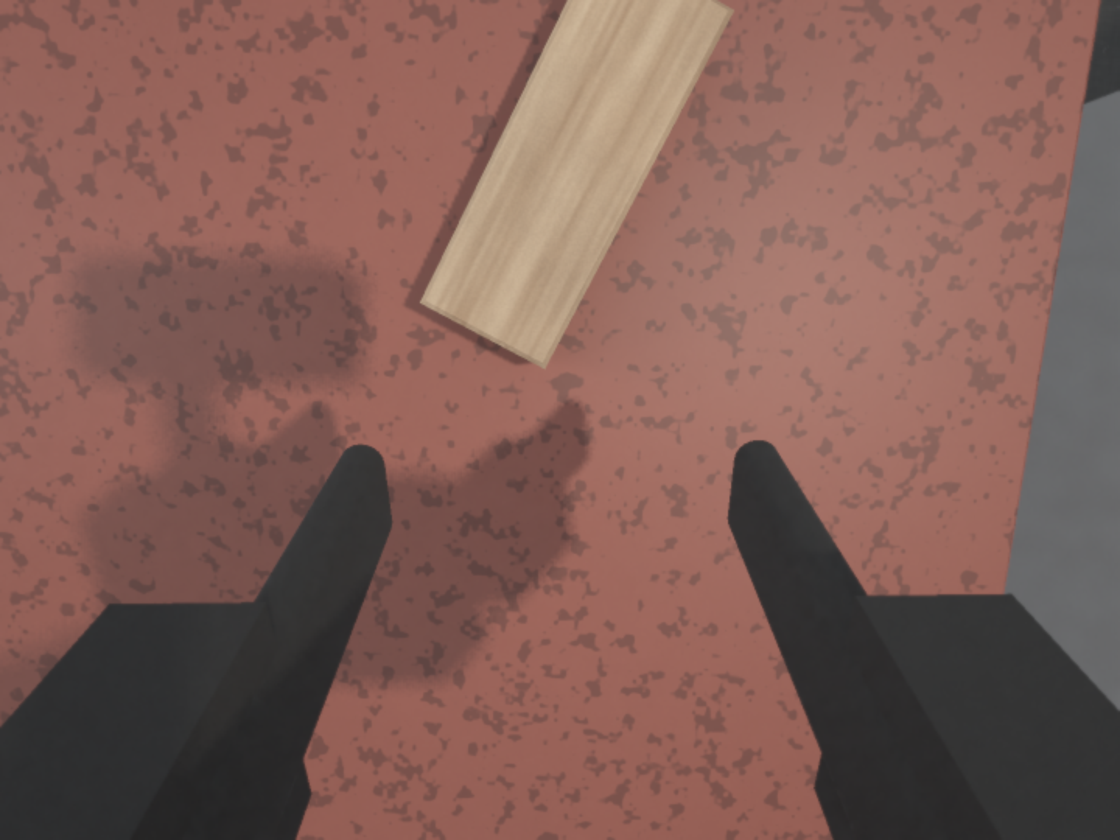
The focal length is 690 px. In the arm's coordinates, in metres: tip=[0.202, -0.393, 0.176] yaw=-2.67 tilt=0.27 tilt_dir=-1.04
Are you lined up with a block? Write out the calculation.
Block: pixel (571, 167)
Spot straight below the gripper: (563, 412)
Gap right in the image ≈ 0.002 m
Gap up in the image ≈ 0.073 m
Image right, in the arm's axes = (cos(yaw), sin(yaw)) = (cos(-2.67), sin(-2.67)) = (-0.891, -0.454)
Image up, in the arm's axes = (-sin(yaw), cos(yaw)) = (0.454, -0.891)
Move = gap right · image right + gap up · image up = 0.002 · (-0.891, -0.454) + 0.073 · (0.454, -0.891) = (0.031, -0.066) m
Goal = tip + move = (0.202, -0.393) + (0.031, -0.066) = (0.233, -0.459) m
Distance to move = √(0.031² + (-0.066)²) = 0.073 m
Lined up (within 0.02 m)? 0.073 ≥ 0.02, so no
